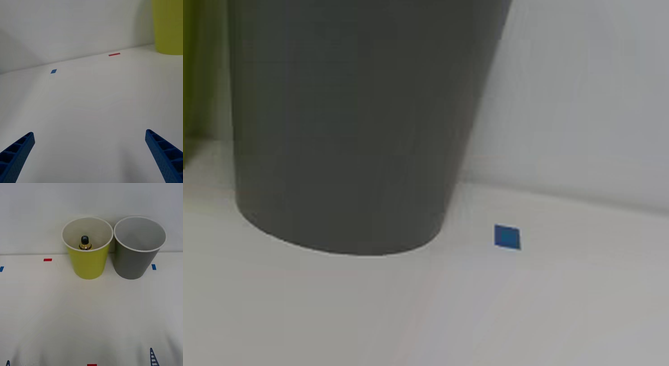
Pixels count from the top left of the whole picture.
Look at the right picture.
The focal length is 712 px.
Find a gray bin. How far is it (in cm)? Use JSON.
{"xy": [363, 54], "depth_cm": 40.2}
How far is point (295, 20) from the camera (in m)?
0.40
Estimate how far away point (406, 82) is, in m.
0.41
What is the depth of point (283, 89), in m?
0.43
